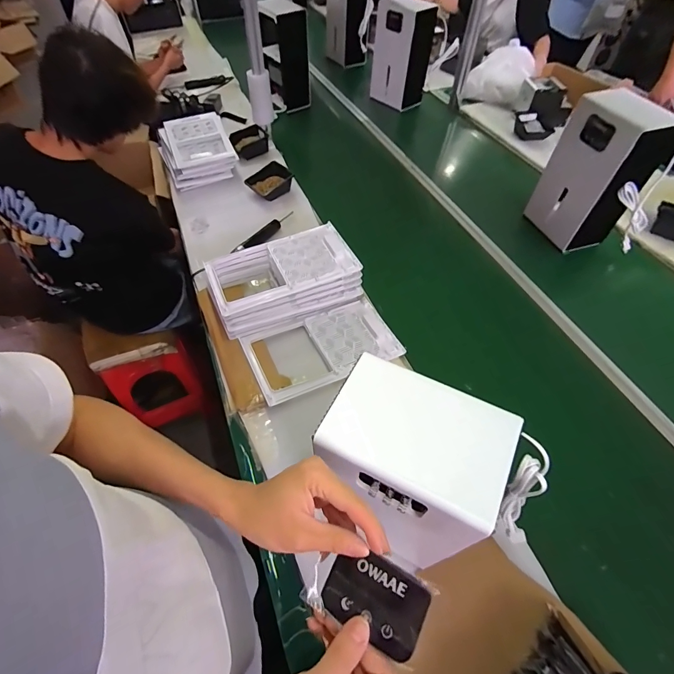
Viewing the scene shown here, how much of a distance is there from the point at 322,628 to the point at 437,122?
213.9 cm

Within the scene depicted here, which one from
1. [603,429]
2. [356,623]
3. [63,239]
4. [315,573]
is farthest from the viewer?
[63,239]

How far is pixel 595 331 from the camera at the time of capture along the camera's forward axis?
120.6 cm

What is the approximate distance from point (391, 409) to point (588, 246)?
110.5 cm

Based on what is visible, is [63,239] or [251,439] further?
[63,239]

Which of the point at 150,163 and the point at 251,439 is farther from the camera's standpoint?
the point at 150,163

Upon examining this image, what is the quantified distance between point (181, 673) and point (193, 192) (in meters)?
1.405

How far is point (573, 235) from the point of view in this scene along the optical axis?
3.674ft

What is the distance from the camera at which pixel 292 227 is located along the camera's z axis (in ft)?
4.017

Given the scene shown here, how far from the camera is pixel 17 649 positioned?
0.534ft

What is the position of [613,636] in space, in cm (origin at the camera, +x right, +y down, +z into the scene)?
(43.8, 47.7, 59.4)

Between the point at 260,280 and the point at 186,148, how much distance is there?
0.702m

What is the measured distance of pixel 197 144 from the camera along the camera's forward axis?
1379 mm

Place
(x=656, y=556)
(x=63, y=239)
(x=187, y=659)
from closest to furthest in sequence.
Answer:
(x=187, y=659), (x=656, y=556), (x=63, y=239)

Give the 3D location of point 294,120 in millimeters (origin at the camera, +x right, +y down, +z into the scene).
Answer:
(-207, -1027, 1806)

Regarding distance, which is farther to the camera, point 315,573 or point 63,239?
point 63,239

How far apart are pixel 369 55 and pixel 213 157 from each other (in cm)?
138.1

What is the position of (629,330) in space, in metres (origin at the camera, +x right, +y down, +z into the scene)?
(0.879, -0.017, 1.157)

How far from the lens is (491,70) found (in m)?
1.836

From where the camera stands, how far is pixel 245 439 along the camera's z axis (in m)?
0.785

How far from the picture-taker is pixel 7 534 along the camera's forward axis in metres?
0.186

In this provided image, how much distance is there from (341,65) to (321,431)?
97.57 inches

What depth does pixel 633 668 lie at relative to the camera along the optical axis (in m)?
0.563
